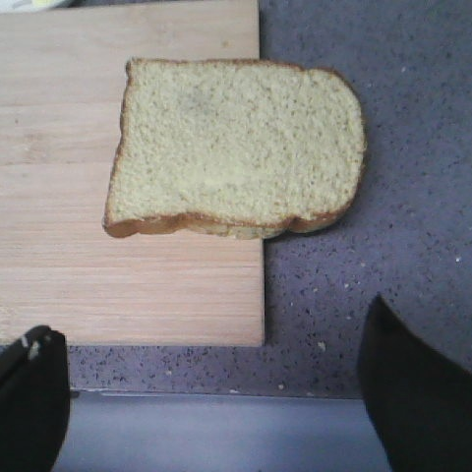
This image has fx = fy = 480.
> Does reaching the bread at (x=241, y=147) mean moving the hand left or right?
Right
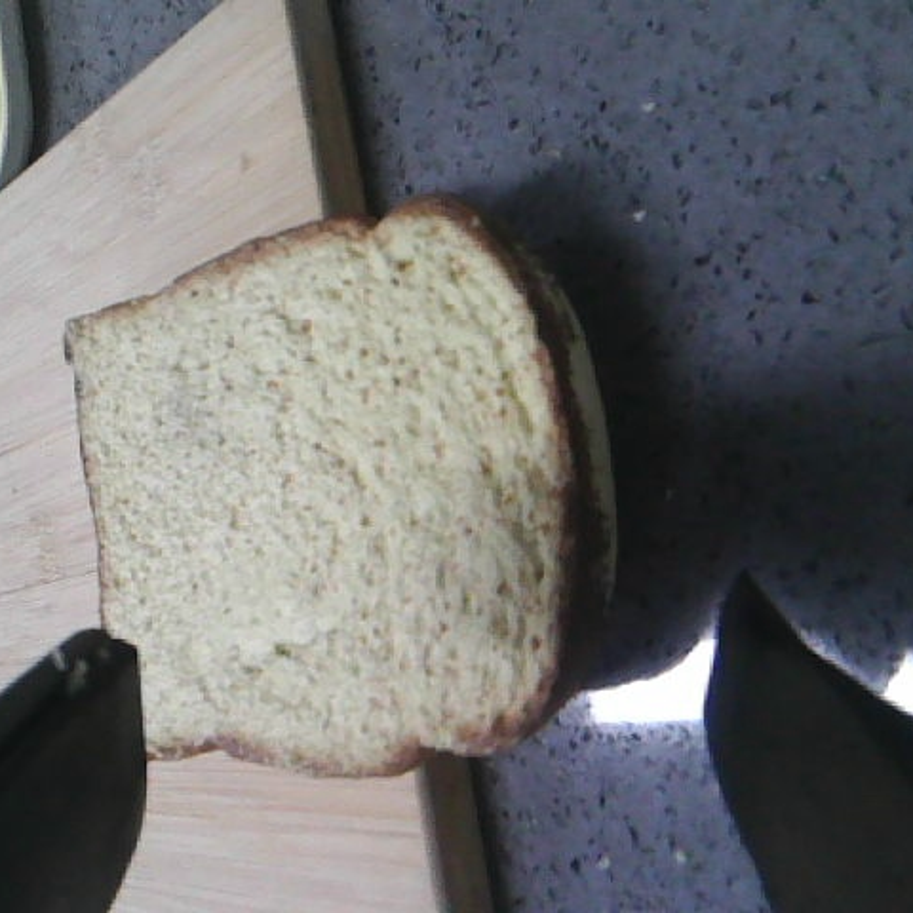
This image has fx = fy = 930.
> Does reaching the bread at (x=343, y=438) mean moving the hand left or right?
Left
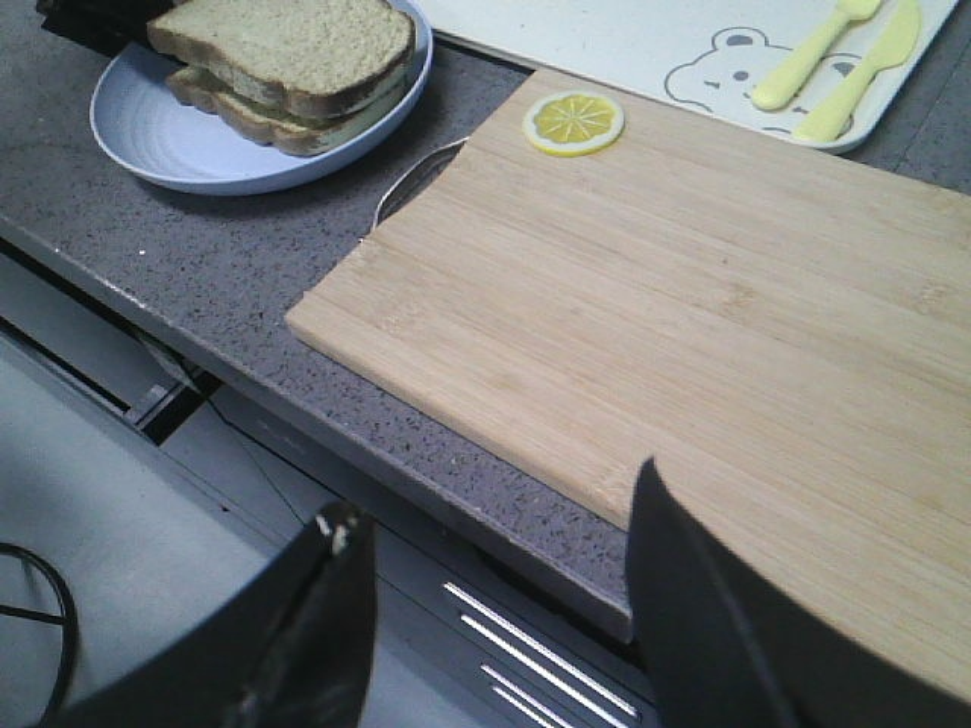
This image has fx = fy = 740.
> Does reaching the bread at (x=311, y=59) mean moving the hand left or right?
Left
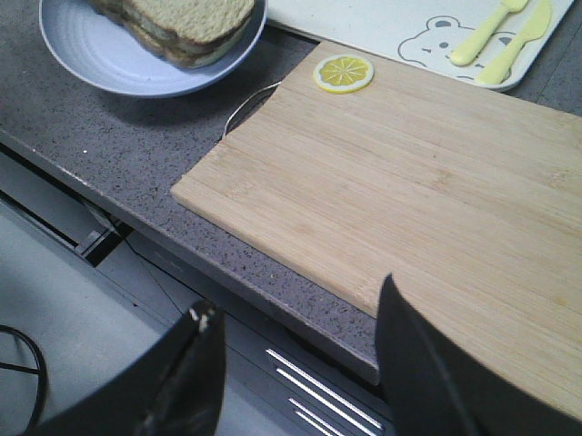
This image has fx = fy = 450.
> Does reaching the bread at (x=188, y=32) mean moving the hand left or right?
Left
